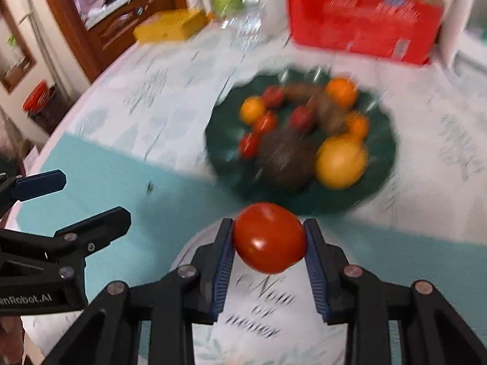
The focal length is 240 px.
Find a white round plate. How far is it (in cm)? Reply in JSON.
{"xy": [228, 356], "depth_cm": 17.6}
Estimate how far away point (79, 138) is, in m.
0.365
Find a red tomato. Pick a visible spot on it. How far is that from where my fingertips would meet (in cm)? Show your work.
Where the fingertips would meet: at (270, 228), depth: about 12.9 cm
Red tomato: at (268, 237), depth: about 10.3 cm
Ahead = object depth - fingertip depth = 10.3 - 12.9 = -2.6 cm
Right of the fingertips: about -0.1 cm
Down from the fingertips: about -0.3 cm
Straight-line distance = sqrt(ahead^2 + right^2 + down^2) = sqrt((-2.6)^2 + (-0.1)^2 + (-0.3)^2) = 2.6 cm
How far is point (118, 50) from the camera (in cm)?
116.1
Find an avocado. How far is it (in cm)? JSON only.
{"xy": [288, 159], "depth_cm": 23.2}
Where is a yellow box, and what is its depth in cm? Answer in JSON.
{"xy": [171, 26], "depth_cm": 48.4}
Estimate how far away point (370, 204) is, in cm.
25.4
